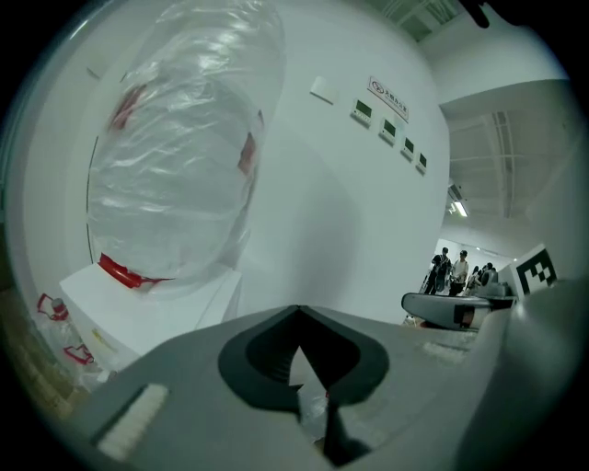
Give me the difference in range between the spot at pixel (x=387, y=269) and the spot at pixel (x=174, y=263), the first being farther. [centimetres] Leave out the unit.
33.8
Give me the difference in range between the spot at pixel (x=407, y=236) and the spot at pixel (x=304, y=190), the first being farther. [centimetres] Leave out the unit.
11.9
Give me the difference in range between the spot at pixel (x=302, y=221) and the spot at pixel (x=193, y=156), the first being farther. [centimetres] Leave out the unit.
25.4
What's the z-distance of the spot at pixel (x=362, y=114) from the camera? [centimetres] Leave out the unit.
35.7
The spot at pixel (x=193, y=156) and the spot at pixel (x=304, y=190): distance? [centimetres] Leave out the unit.
27.9
